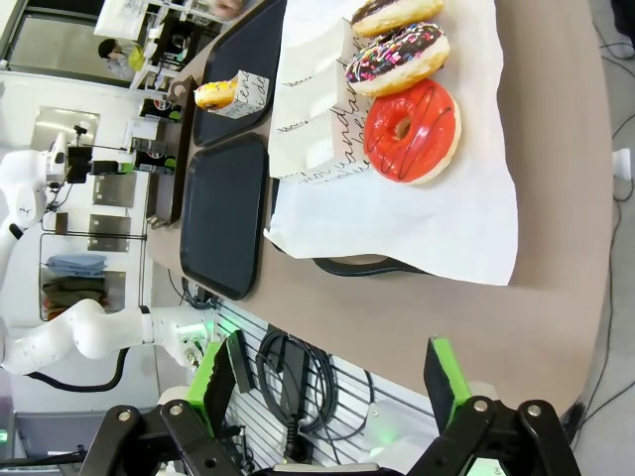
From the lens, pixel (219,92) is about 51.0 centimetres away.
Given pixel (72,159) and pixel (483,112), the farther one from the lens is pixel (72,159).
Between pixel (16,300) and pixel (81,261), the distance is 98.2 centimetres.
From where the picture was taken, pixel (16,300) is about 299.7 centimetres away.
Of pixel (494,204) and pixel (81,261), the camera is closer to pixel (494,204).
